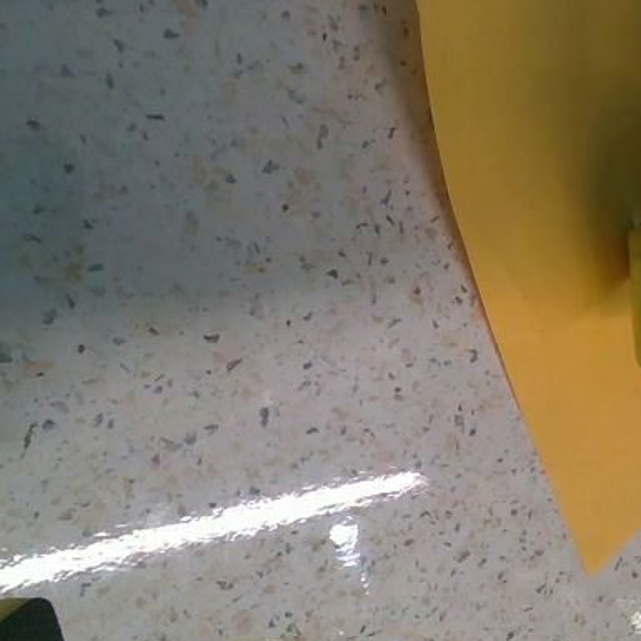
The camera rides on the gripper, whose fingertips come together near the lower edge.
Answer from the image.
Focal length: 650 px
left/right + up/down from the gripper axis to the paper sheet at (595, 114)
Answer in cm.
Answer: 5.9 cm right, then 6.2 cm up.
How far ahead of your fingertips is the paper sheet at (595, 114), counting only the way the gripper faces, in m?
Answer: About 0.121 m.
